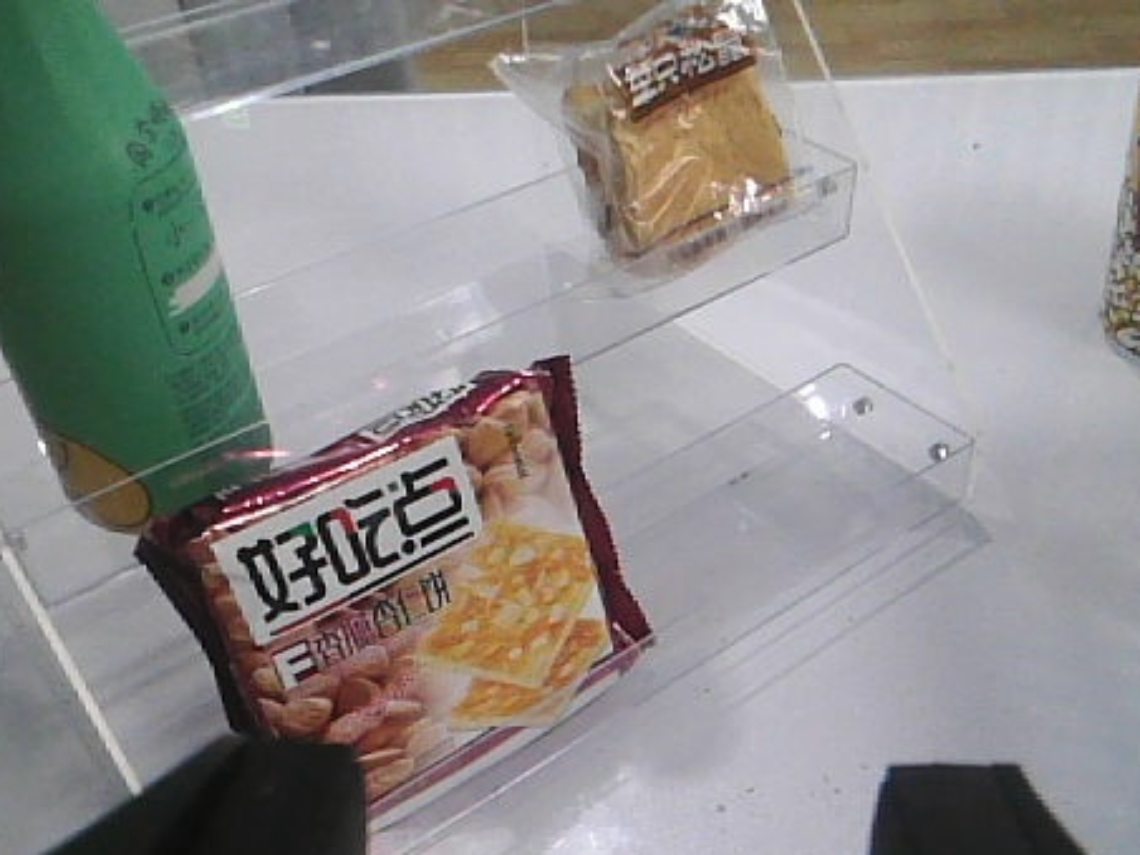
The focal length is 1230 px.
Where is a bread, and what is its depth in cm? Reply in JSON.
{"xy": [689, 139], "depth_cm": 46.2}
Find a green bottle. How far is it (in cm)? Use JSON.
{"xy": [81, 240], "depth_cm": 32.0}
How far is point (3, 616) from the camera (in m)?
0.505
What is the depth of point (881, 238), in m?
0.707
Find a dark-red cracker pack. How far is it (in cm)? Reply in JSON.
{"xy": [409, 593], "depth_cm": 38.4}
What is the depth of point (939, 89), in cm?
84.6
